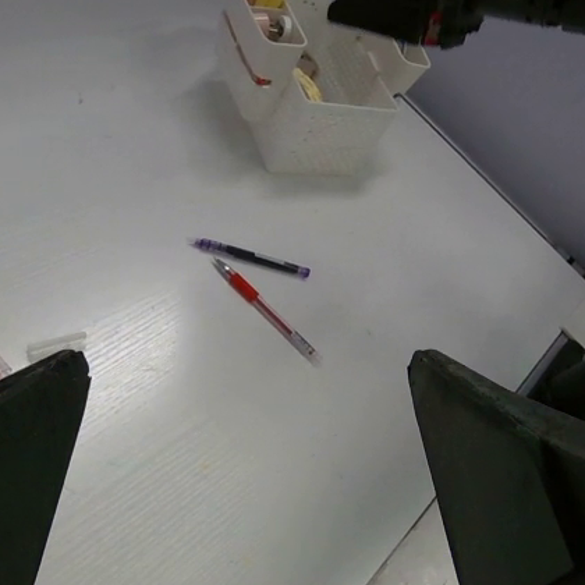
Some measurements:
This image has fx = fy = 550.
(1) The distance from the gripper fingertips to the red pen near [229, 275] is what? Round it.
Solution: approximately 14 inches
